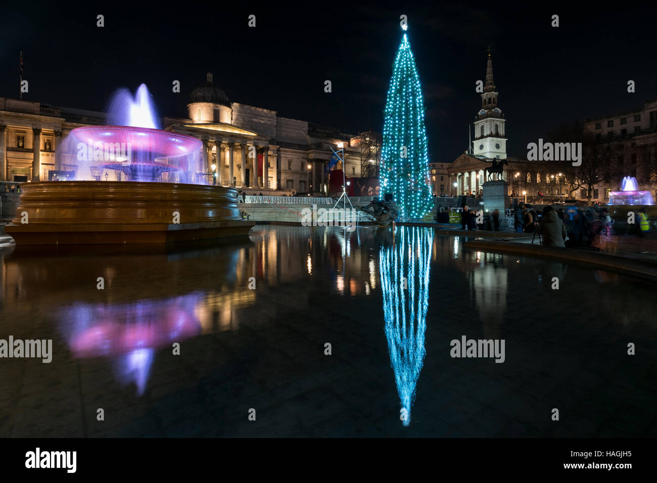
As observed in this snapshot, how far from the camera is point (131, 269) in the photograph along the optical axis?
6.15 meters

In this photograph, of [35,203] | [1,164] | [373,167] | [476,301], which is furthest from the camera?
[373,167]

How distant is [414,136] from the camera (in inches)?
971

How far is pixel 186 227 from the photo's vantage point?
992 centimetres

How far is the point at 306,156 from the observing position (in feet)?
200

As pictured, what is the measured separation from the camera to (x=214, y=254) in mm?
8406

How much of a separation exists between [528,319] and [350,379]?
2.21 metres

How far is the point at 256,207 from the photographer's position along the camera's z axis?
2888 cm

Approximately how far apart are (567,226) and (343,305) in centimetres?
1182

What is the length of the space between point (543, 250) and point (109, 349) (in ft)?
27.4

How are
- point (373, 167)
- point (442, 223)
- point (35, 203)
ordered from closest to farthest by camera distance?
1. point (35, 203)
2. point (442, 223)
3. point (373, 167)

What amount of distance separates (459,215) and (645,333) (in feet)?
69.6

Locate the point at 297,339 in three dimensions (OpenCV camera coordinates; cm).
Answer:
(-26, 83, 299)

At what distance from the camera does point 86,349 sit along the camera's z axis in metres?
2.76

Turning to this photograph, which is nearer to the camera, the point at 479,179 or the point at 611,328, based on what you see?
the point at 611,328

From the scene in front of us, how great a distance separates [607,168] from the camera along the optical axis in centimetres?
4472

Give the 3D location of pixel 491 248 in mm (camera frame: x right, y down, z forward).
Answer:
(4295, 186, 9289)

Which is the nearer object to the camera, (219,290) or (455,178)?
(219,290)

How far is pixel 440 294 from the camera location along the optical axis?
455 centimetres

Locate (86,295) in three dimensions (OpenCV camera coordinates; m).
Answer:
(-3.04, 0.68, 4.43)

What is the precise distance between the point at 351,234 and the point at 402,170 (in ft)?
41.6

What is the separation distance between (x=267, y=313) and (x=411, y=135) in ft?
76.8
